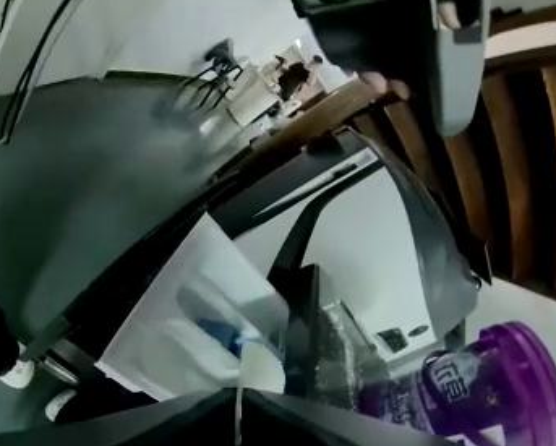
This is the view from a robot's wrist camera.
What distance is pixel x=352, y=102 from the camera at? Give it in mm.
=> Around 1345 millimetres.
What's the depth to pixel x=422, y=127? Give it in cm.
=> Around 131.8 centimetres.
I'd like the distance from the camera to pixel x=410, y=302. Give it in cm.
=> Around 45.6 centimetres.
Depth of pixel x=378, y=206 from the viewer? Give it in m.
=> Around 0.513 metres.
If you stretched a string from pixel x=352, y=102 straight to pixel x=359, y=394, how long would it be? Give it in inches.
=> Around 57.6 inches.
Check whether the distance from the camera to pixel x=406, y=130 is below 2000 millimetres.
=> Yes.
